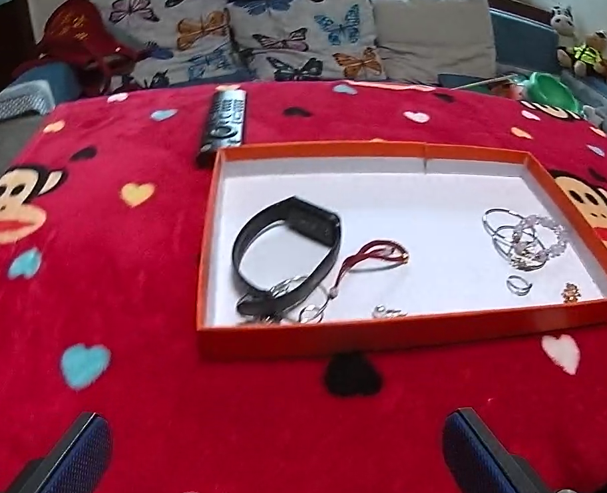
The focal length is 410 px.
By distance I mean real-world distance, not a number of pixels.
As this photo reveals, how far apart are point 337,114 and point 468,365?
1.080 feet

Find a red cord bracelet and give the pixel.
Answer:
(374, 255)

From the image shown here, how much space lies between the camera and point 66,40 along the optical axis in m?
1.211

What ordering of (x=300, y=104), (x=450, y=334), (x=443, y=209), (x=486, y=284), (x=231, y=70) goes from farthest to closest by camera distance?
(x=231, y=70) > (x=300, y=104) > (x=443, y=209) > (x=486, y=284) > (x=450, y=334)

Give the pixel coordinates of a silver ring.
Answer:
[518,284]

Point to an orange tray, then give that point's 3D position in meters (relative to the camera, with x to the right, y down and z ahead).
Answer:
[408, 342], at (0.058, 0.052, 0.217)

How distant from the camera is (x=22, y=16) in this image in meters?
1.387

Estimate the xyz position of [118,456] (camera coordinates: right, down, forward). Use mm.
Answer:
(-89, 100, 164)

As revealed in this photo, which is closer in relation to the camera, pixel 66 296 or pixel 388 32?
pixel 66 296

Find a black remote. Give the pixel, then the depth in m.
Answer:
(222, 124), 0.389 m

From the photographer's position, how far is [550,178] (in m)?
0.326

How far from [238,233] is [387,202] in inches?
4.79

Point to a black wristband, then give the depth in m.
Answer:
[280, 248], 0.282 m

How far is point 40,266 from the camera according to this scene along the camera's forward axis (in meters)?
0.255

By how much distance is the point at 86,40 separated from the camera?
1.227m

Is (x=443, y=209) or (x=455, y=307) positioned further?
(x=443, y=209)

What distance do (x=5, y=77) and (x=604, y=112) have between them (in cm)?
316.3

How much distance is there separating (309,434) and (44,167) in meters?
0.371

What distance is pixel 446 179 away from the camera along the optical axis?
35.9cm

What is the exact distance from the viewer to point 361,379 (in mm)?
208

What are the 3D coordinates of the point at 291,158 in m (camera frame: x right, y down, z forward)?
(-0.009, -0.076, 0.345)

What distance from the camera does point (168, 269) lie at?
10.42 inches

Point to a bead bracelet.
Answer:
(523,237)
